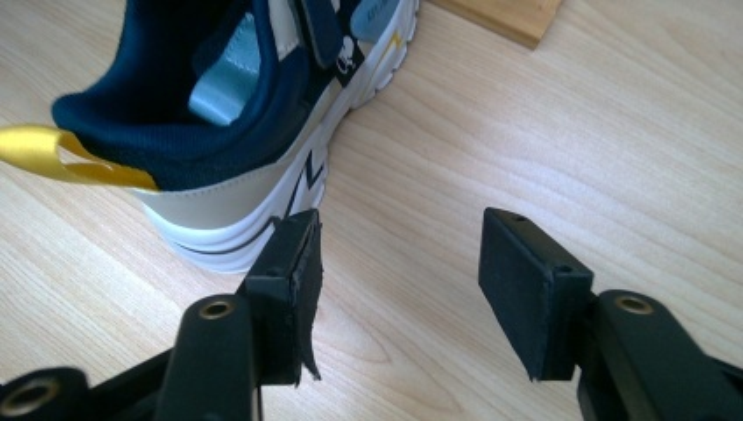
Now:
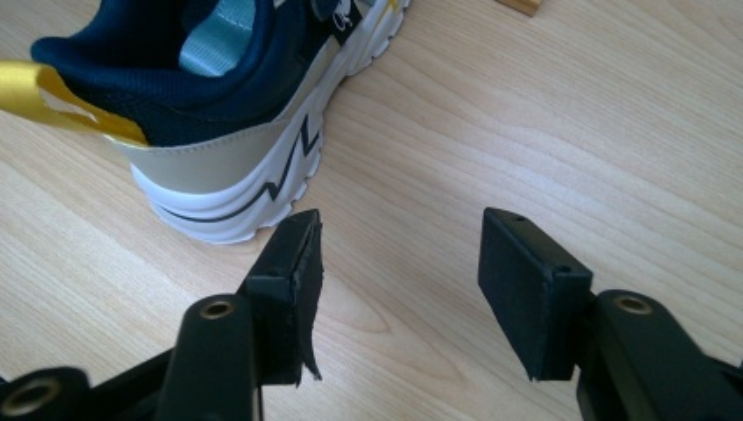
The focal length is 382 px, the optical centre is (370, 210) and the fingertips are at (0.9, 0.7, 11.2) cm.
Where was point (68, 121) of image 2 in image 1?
[84, 178]
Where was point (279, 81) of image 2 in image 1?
[283, 126]
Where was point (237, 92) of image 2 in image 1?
[242, 140]
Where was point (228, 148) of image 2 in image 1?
[234, 189]
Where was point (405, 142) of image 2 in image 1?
[407, 174]
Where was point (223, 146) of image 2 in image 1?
[229, 188]
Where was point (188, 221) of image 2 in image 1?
[196, 253]
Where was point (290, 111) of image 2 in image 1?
[294, 150]
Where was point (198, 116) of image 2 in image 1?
[205, 165]
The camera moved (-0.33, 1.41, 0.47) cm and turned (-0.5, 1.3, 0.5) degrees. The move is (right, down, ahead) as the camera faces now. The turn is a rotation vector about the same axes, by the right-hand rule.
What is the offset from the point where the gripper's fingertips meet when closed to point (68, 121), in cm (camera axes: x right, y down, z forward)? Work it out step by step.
Same point in image 1: (84, 178)
Lens distortion: small
Without the rotation = (84, 178) rotated by (0.5, -1.3, -0.5) degrees = (70, 177)
Parallax in y = 177 - 121 = 56 px
Pixels from centre = 177 - 210 = -33 px
Depth = (focal length * move down - pixels from centre * move ahead) / parallax = (382 * 1.41 - (-33) * 0.47) / 56 = (538.62 - (-15.51)) / 56 = 554.13 / 56 = 9.9 cm
Right of the camera = (x - centre x) * depth / focal length = (68 - 370) * 9.9 / 382 = -7.8 cm
Down from the camera = (y - centre y) * depth / focal length = (121 - 210) * 9.9 / 382 = -2.3 cm
Offset = (right, down, depth) - fingertips = (-7.8, -2.3, 9.9) - (0.9, 0.7, 11.2) = (-8.7, -3.0, -1.3) cm
Between the fingers? no
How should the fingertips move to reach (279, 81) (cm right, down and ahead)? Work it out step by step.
Same point in image 1: (283, 126)
Lens distortion: small
Without the rotation = (283, 126) rotated by (0.5, -1.3, -0.5) degrees = (273, 123)
Parallax in y = 123 - 81 = 42 px
Pixels from centre = 123 - 210 = -87 px
Depth = (focal length * move down - pixels from centre * move ahead) / parallax = (382 * 1.41 - (-87) * 0.47) / 42 = (538.62 - (-40.89)) / 42 = 579.51 / 42 = 13.8 cm
Right of the camera = (x - centre x) * depth / focal length = (279 - 370) * 13.8 / 382 = -3.3 cm
Down from the camera = (y - centre y) * depth / focal length = (81 - 210) * 13.8 / 382 = -4.7 cm
Offset = (right, down, depth) - fingertips = (-3.3, -4.7, 13.8) - (0.9, 0.7, 11.2) = (-4.2, -5.4, 2.6) cm
Between the fingers? no
